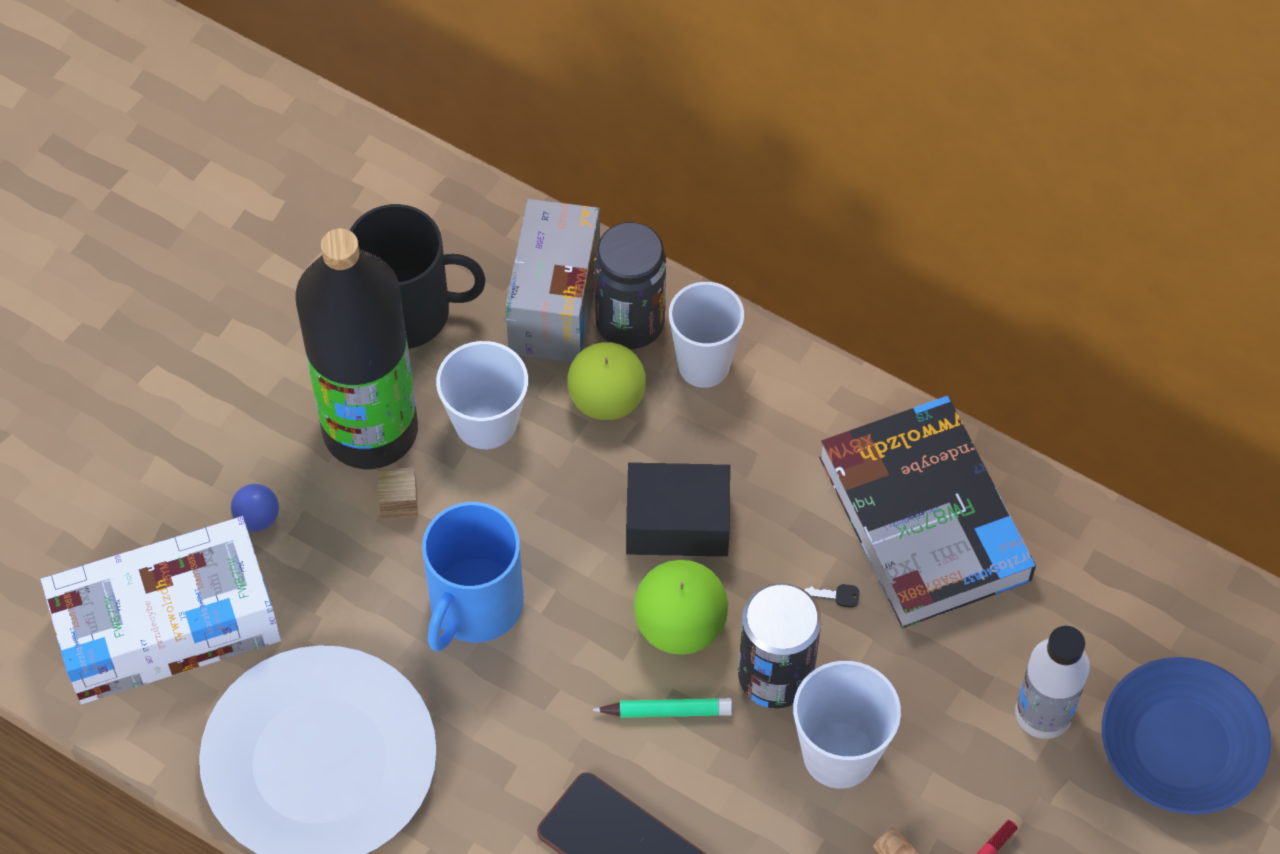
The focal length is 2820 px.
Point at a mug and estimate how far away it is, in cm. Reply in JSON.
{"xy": [472, 574], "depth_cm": 250.2}
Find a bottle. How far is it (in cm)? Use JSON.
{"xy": [1053, 684], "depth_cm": 234.0}
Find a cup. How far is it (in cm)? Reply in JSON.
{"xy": [483, 392], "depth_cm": 258.6}
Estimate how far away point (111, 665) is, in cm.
240.1
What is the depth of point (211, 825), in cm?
239.3
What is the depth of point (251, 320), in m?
2.631
